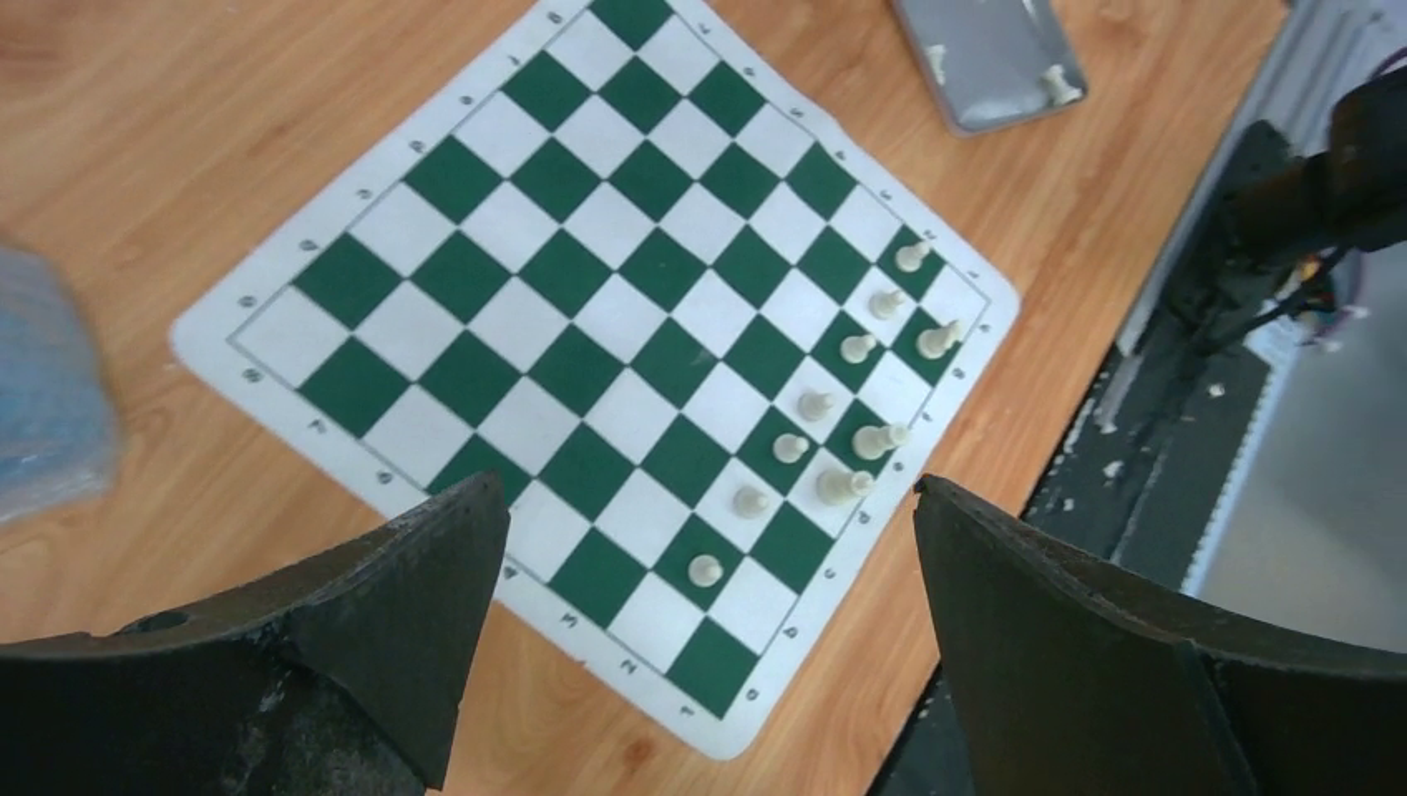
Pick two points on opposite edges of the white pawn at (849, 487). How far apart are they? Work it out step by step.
Actual size ≈ 2.9 cm
Opposite edges: (818, 487), (871, 487)
Apparent size = 871 - 818 = 53 px
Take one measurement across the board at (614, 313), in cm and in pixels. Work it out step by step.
Actual size ≈ 33.4 cm
Opposite edges: (385, 140), (887, 519)
Apparent size = √((887 - 385)² + (519 - 140)²) = 629 px
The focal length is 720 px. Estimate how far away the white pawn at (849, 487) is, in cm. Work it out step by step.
Distance from the camera = focal length · actual size / apparent size = 720 · 2.9 / 53 = 39.4 cm
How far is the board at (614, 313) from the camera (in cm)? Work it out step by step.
Distance from the camera = focal length · actual size / apparent size = 720 · 33.4 / 629 = 38.2 cm
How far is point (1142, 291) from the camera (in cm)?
49.4
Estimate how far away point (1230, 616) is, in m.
0.08
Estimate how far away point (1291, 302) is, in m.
0.45
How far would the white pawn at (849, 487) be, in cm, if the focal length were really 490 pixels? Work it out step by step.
Distance from the camera = focal length · actual size / apparent size = 490 · 2.9 / 53 = 26.8 cm
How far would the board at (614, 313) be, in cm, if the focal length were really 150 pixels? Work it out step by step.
Distance from the camera = focal length · actual size / apparent size = 150 · 33.4 / 629 = 8.0 cm
